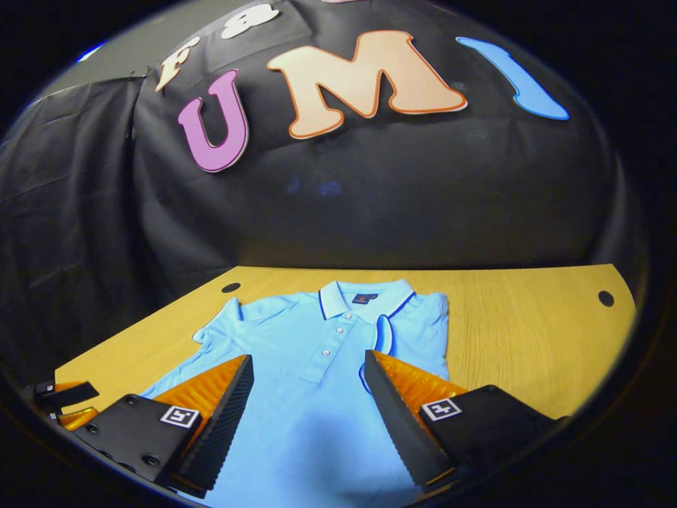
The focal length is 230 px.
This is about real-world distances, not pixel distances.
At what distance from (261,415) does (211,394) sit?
0.162 metres

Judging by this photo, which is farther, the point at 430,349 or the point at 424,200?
the point at 424,200

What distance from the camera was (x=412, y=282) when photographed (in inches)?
16.78

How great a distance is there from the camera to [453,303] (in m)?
0.327

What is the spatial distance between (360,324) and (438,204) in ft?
0.919

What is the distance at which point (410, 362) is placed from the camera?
0.227 metres

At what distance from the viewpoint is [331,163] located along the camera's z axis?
420mm

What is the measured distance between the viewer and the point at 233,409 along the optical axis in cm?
7.5

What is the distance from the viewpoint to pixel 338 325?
331 mm

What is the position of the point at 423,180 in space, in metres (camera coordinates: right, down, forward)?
(0.160, -0.153, 0.377)

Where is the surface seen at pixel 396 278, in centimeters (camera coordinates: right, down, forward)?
(12.2, 5.6, 45.6)

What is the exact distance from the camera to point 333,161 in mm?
417

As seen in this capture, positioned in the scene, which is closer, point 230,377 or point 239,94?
point 230,377

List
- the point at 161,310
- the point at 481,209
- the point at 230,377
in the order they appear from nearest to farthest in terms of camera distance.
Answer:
1. the point at 230,377
2. the point at 481,209
3. the point at 161,310

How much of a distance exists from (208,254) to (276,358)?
553 mm

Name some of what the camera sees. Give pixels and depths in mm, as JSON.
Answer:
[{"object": "shirt", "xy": [307, 395], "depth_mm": 206}]

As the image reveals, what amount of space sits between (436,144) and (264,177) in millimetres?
378

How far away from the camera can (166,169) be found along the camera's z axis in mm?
555
